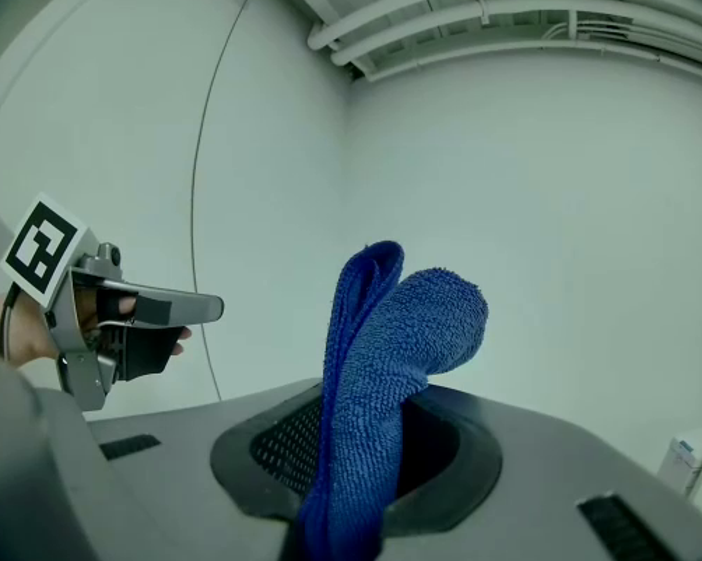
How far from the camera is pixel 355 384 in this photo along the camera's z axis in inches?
2.93

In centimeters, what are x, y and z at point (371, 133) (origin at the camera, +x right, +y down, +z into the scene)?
(12.1, -93.1, 117.3)

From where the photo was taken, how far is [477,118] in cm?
83.3

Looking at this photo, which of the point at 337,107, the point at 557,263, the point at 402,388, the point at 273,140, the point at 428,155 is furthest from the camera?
the point at 337,107

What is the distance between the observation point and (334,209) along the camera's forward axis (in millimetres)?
1197

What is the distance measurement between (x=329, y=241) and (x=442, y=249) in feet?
1.964

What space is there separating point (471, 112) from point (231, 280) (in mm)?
1403

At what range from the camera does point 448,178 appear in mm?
919

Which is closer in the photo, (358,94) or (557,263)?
(557,263)

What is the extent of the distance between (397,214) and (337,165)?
516mm

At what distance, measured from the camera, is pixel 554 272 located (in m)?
0.650

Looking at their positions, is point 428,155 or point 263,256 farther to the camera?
point 428,155

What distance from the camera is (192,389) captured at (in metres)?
0.559

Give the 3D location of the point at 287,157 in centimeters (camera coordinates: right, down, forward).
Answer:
(-30.1, -57.2, 88.5)

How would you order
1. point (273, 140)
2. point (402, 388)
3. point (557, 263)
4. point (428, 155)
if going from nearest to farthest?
1. point (402, 388)
2. point (557, 263)
3. point (273, 140)
4. point (428, 155)

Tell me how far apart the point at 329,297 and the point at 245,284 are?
50.4cm

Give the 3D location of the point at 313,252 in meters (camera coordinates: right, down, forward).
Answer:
(-0.189, -0.142, 1.060)

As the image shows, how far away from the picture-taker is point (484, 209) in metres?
0.824

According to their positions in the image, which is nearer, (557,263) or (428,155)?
(557,263)

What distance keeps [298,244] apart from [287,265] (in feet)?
0.395

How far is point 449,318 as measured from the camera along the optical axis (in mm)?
82

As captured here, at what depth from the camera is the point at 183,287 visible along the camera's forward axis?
56.1 centimetres

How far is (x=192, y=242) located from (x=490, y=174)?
123.3 cm
